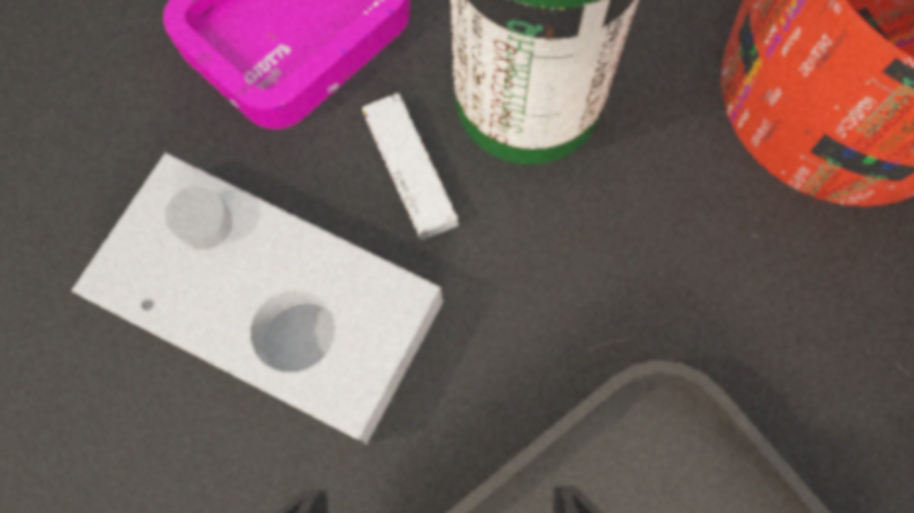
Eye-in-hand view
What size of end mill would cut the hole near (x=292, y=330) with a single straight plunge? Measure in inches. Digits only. 1.2
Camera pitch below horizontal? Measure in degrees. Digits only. 72
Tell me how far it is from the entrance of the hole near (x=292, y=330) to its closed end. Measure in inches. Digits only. 0.8
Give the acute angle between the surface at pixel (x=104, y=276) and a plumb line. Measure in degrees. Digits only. 90
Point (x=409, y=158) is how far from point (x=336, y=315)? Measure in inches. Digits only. 2.8
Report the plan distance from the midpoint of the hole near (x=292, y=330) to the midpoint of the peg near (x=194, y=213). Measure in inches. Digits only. 2.1
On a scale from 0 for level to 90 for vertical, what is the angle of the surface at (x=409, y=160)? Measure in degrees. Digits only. 0
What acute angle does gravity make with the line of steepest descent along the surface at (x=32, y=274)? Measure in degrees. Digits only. 90
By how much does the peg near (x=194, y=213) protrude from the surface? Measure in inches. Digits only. 0.4
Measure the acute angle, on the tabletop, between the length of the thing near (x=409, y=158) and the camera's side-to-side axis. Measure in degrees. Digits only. 66
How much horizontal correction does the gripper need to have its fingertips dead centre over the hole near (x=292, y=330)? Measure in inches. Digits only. 3.2
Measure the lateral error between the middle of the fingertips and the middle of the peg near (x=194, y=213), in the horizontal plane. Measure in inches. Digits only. 5.3
